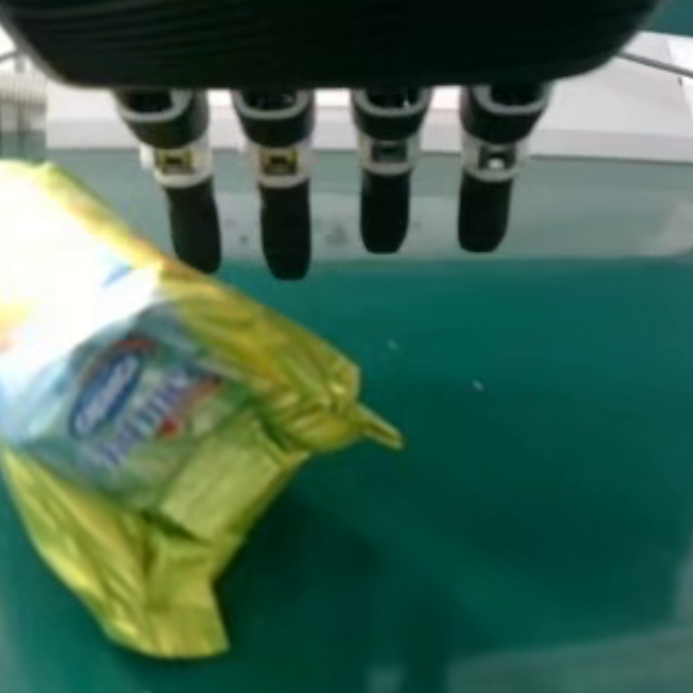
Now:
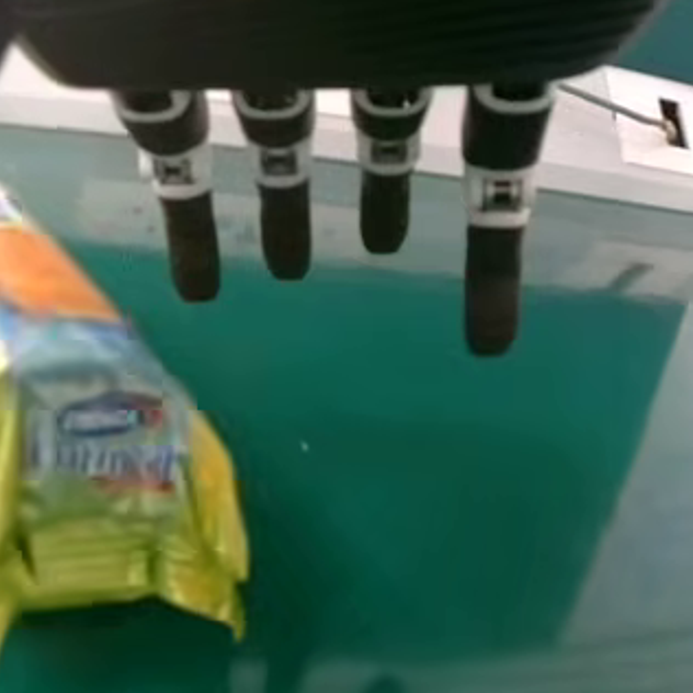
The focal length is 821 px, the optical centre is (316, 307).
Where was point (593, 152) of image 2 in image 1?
[663, 117]
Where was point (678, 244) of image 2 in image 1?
out of view
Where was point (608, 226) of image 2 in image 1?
[688, 188]
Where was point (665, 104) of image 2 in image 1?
out of view
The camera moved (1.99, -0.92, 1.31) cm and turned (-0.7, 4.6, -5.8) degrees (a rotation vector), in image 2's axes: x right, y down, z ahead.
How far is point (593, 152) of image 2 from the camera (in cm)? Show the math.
In image 1: (663, 117)
Lens distortion: too large to triangulate
Depth by eye ≈ 58.7 cm
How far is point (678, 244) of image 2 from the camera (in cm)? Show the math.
In image 1: out of view, so can't triangulate
Depth by eye ≈ 49.3 cm
